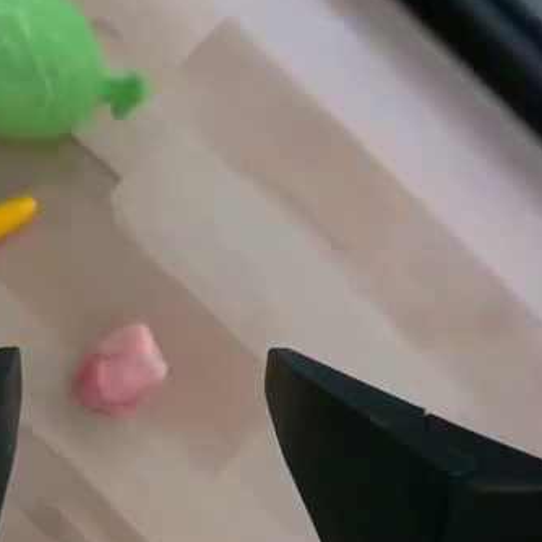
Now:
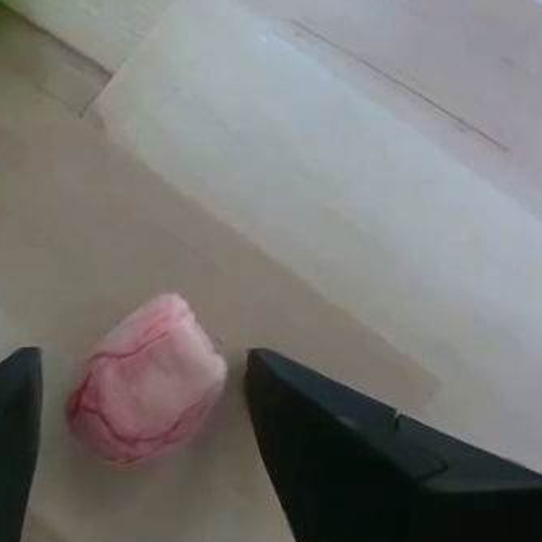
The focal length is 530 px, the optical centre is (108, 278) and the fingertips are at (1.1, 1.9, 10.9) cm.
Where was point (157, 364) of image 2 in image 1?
[127, 364]
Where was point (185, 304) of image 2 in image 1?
[148, 330]
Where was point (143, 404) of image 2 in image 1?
[118, 384]
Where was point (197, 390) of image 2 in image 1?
[149, 380]
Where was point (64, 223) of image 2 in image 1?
[82, 270]
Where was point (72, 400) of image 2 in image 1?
[77, 376]
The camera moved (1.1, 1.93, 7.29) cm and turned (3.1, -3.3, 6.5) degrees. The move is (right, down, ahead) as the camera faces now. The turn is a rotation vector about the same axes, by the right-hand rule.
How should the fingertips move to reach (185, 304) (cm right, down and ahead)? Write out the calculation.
Same point in image 1: (148, 330)
Lens distortion: small
With the camera's turn undone = (148, 330) rotated by (-3.1, 3.3, -6.5) degrees = (187, 353)
Shift in y = 353 − 304 = 49 px
Pixels from centre = 353 − 278 = 75 px
Depth = (focal length × move down − pixels from centre × move ahead) / shift = (530 × 1.93 − 75 × 7.29) / 49 = (1022.9 − 546.75) / 49 = 476.15 / 49 = 9.7 cm
Right of the camera = (x − centre x) × depth / focal length = (185 − 108) × 9.7 / 530 = 1.4 cm
Down from the camera = (y − centre y) × depth / focal length = (304 − 278) × 9.7 / 530 = 0.5 cm
From the fingertips = (right, down, depth) − fingertips = (1.4, 0.5, 9.7) − (1.1, 1.9, 10.9) = (0.3, -1.4, -1.2) cm
Between the fingers? maybe
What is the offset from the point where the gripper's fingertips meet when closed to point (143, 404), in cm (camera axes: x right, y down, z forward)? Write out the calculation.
Same point in image 1: (118, 384)
Lens distortion: small, but the shift is too small to rely on once the turn is undone
Estimated depth ≈ 9.3 cm
Right of the camera = (x − centre x) × depth / focal length = (143 − 108) × 9.3 / 530 = 0.6 cm
Down from the camera = (y − centre y) × depth / focal length = (404 − 278) × 9.3 / 530 = 2.2 cm
From the fingertips = (right, down, depth) − fingertips = (0.6, 2.2, 9.3) − (1.1, 1.9, 10.9) = (-0.5, 0.3, -1.6) cm
Between the fingers? yes
